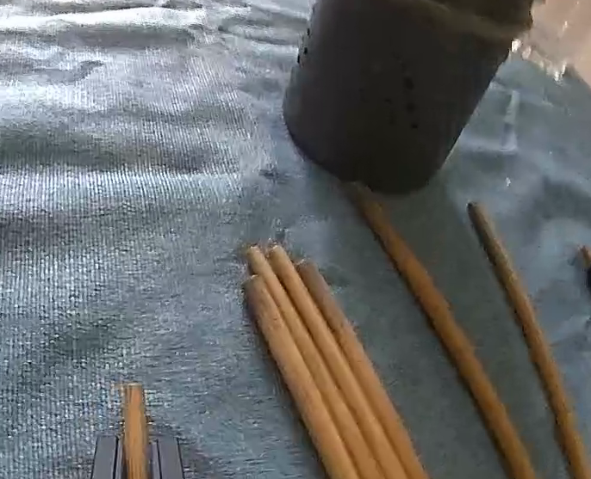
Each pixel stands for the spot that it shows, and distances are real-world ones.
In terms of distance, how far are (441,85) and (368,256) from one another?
68mm

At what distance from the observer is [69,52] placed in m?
0.212

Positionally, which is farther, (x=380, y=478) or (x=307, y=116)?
(x=307, y=116)

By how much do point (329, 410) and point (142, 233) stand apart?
8.0cm

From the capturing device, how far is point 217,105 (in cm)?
21.9

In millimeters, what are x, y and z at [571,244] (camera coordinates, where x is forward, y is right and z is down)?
(265, 155, -3)

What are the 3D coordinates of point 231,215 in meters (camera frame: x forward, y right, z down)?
(0.182, -0.022, -0.008)

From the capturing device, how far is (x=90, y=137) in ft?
0.596

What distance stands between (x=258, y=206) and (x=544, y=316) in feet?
0.450

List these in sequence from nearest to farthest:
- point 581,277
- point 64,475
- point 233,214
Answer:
point 64,475 < point 233,214 < point 581,277

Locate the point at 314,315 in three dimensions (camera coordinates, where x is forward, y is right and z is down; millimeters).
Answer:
(165, 6, 23)

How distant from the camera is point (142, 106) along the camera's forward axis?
202 millimetres

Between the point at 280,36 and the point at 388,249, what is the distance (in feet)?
0.466

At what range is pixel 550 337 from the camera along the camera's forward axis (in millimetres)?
213

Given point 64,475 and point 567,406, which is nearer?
point 64,475

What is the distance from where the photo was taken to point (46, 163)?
0.553ft

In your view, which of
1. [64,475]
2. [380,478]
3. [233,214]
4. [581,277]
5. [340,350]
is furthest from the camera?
[581,277]

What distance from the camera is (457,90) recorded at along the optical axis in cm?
18.5

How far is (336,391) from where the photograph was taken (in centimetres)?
15.1

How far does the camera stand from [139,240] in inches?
6.37

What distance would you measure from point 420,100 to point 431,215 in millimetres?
57

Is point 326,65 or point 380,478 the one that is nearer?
point 380,478

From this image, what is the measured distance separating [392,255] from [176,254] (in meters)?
0.082
